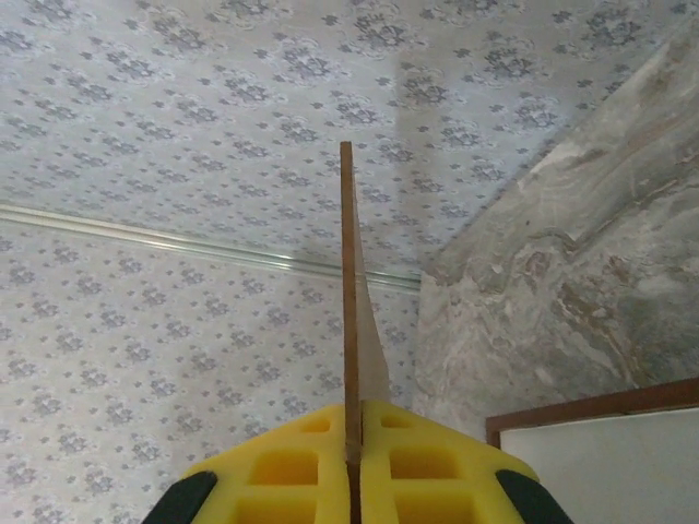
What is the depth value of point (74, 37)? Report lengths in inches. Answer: Approximately 17.7 in
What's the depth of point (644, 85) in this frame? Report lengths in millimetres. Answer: Approximately 362 mm
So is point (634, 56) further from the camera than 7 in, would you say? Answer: Yes
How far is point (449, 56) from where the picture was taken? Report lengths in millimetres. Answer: Approximately 414 mm
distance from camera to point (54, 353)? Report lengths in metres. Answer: Approximately 0.819 m
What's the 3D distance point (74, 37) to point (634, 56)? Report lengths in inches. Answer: Approximately 22.1 in
